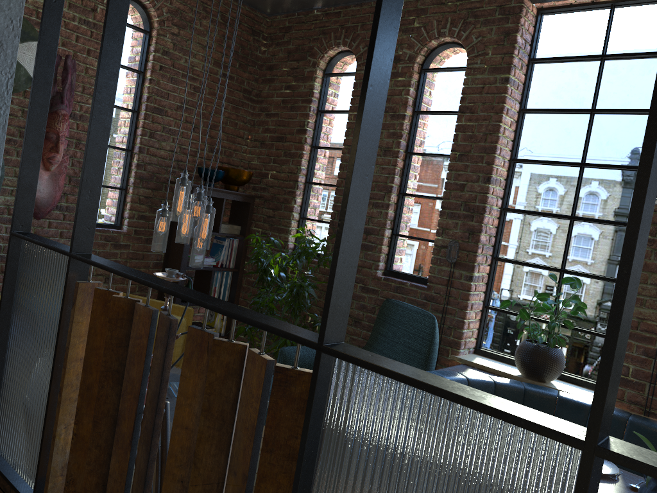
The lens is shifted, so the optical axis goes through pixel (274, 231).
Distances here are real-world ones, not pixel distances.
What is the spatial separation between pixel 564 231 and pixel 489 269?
53cm

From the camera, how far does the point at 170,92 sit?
4.57 meters

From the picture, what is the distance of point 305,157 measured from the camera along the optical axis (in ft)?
15.9

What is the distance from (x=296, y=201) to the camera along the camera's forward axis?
15.9ft

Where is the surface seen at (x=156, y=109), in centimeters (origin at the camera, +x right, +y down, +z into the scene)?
(-94, -97, 449)

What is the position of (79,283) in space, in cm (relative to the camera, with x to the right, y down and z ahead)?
(-42, 11, 123)

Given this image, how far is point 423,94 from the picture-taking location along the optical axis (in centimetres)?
424

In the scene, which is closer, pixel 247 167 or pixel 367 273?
pixel 367 273

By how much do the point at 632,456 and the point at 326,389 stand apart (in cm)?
38

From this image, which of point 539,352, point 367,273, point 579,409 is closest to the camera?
point 579,409

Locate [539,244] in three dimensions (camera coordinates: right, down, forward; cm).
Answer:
(175, 8, 374)

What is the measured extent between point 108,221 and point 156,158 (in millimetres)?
634

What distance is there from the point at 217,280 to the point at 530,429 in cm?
432

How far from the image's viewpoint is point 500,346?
12.7 ft

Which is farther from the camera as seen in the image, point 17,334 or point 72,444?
point 17,334

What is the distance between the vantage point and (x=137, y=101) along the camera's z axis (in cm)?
447

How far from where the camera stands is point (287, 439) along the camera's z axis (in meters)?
0.84

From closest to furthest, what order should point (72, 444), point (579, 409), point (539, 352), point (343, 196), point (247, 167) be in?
point (343, 196) → point (72, 444) → point (579, 409) → point (539, 352) → point (247, 167)

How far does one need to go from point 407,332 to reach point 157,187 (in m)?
2.29

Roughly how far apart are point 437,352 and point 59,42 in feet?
10.6

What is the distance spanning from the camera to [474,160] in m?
3.78

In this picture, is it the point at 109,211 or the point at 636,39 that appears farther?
the point at 109,211

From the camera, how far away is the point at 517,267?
3.82 meters
